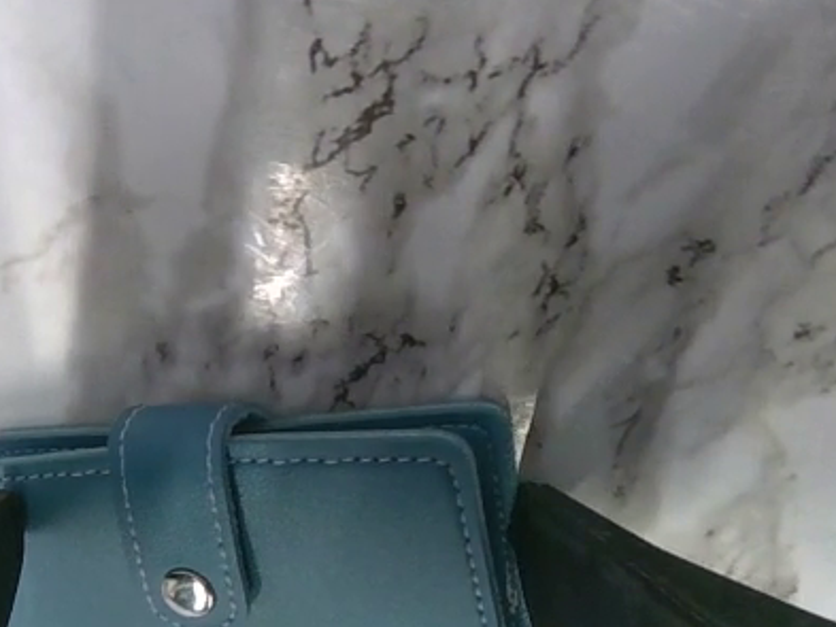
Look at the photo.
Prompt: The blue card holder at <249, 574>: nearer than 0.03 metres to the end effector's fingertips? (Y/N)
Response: Y

